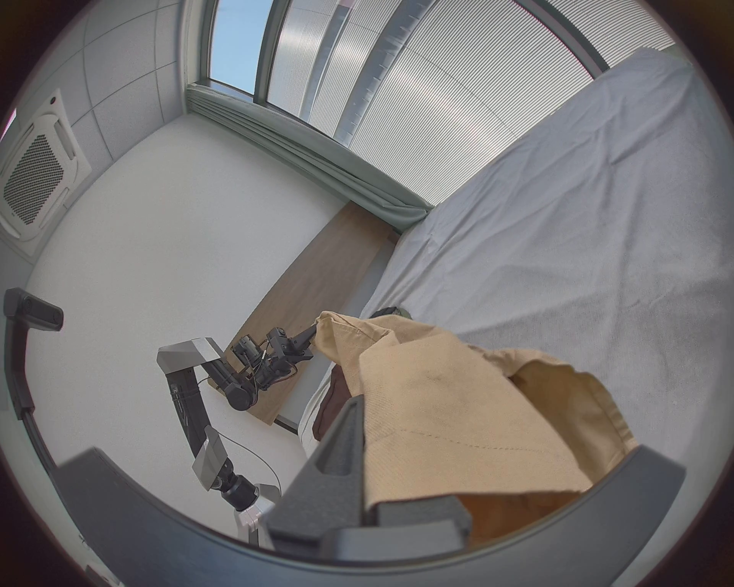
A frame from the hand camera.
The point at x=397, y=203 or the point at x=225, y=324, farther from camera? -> The point at x=397, y=203
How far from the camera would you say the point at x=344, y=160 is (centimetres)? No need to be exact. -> 114 cm
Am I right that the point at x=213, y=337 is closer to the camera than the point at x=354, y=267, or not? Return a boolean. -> True
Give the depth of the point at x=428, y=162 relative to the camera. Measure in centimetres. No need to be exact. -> 103 cm
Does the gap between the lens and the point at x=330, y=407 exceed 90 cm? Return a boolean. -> False
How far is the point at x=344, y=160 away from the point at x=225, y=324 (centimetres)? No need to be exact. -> 121 cm
